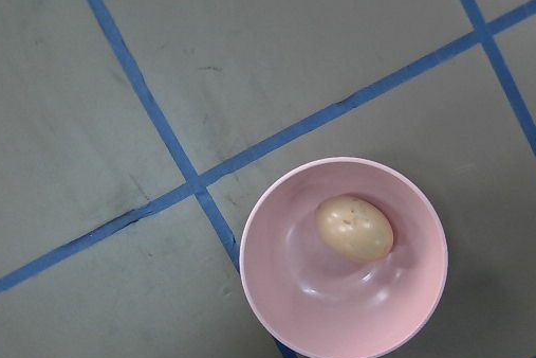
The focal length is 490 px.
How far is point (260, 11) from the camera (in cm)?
31.2
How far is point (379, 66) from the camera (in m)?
0.314
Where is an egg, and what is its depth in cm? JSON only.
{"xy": [351, 225], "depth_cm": 30.3}
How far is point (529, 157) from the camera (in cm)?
31.5
